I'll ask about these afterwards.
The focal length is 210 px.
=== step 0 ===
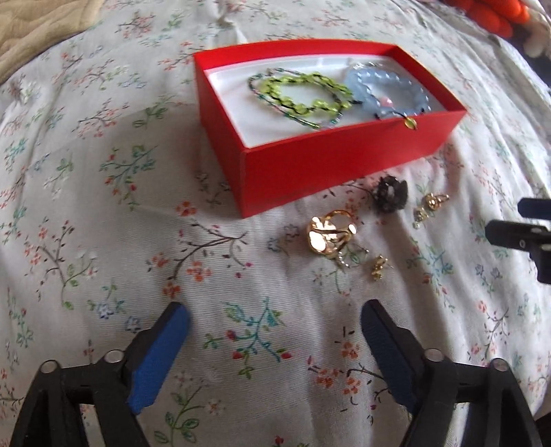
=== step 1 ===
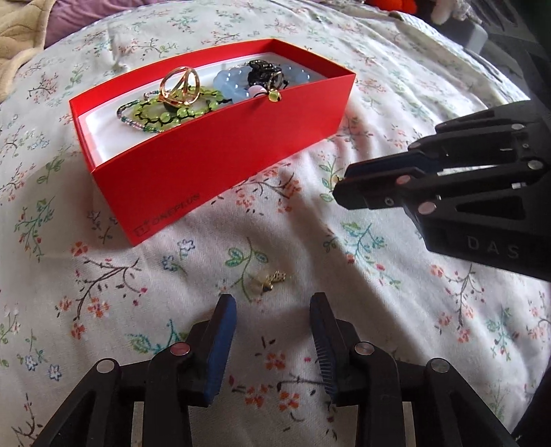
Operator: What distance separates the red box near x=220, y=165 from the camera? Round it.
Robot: 13 cm
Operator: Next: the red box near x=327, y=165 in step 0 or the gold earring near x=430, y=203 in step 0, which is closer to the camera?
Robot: the red box
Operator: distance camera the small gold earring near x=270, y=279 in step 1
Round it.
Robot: 12 cm
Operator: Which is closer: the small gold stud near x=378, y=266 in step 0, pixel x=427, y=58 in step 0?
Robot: the small gold stud near x=378, y=266 in step 0
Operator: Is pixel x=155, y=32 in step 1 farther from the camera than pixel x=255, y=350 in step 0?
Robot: yes
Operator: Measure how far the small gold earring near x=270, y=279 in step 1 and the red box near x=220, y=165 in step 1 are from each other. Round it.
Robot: 7 cm
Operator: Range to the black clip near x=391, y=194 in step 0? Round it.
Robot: 15 cm
